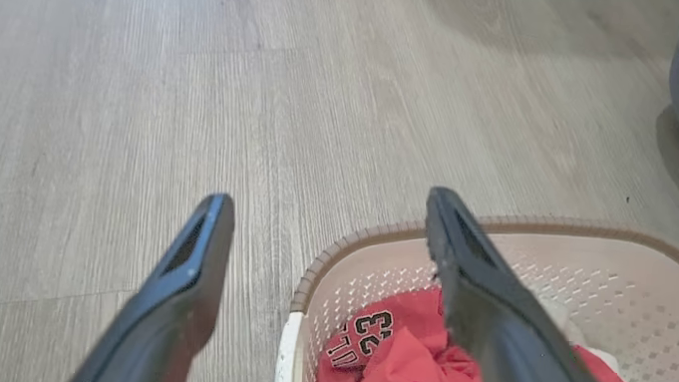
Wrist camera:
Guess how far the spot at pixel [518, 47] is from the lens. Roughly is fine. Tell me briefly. Looks like 67 cm.
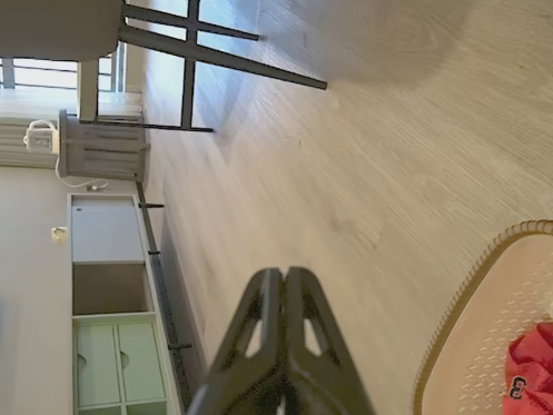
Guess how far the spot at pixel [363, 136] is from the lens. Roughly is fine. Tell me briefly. Looks like 100 cm.
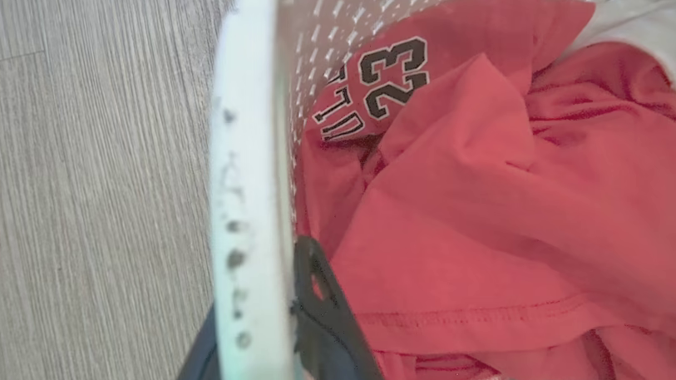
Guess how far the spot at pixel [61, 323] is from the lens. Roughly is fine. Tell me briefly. Looks like 22 cm.
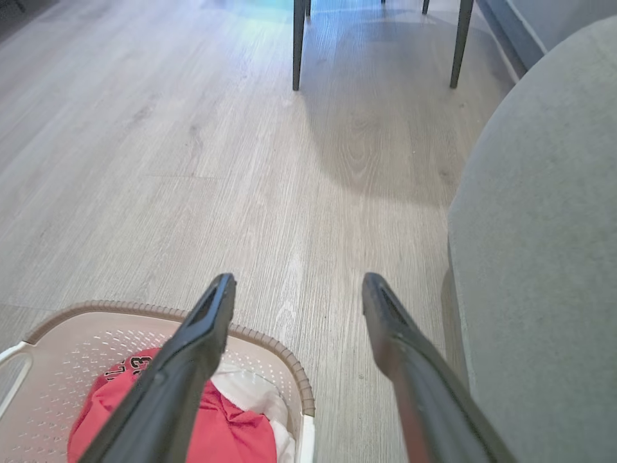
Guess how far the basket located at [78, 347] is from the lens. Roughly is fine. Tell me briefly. Looks like 33 cm.
